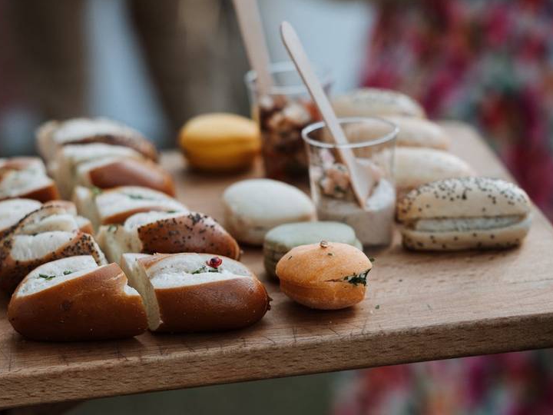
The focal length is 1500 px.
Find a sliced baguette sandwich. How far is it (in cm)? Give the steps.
Position in the image: (197, 293)
Opposite edges: (130, 280), (269, 303)
Size in pixels = √((269 - 130)² + (303 - 280)²) = 141 px
Real size ≈ 5.9 cm
Depth = focal length · real size / size in pixels = 1500 · 5.9 / 141 = 62.8 cm
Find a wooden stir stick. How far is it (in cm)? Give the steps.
Position in the image: (328, 115)
Opposite edges: (283, 21), (368, 197)
Size in pixels = √((368 - 283)² + (197 - 21)²) = 195 px
Real size ≈ 9.0 cm
Depth = focal length · real size / size in pixels = 1500 · 9.0 / 195 = 69.2 cm
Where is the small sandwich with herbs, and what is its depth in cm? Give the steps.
Position in the image: (324, 275)
Opposite edges: (276, 273), (367, 276)
Size in pixels = √((367 - 276)² + (276 - 273)²) = 91 px
Real size ≈ 3.8 cm
Depth = focal length · real size / size in pixels = 1500 · 3.8 / 91 = 62.6 cm
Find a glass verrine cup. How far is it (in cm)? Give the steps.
Position in the image: (338, 177)
Opposite edges: (341, 118), (370, 246)
Size in pixels = √((370 - 341)² + (246 - 118)²) = 131 px
Real size ≈ 6.2 cm
Depth = focal length · real size / size in pixels = 1500 · 6.2 / 131 = 71.0 cm
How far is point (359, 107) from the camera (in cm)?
81.2
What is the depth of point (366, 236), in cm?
69.8
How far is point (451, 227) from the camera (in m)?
0.688
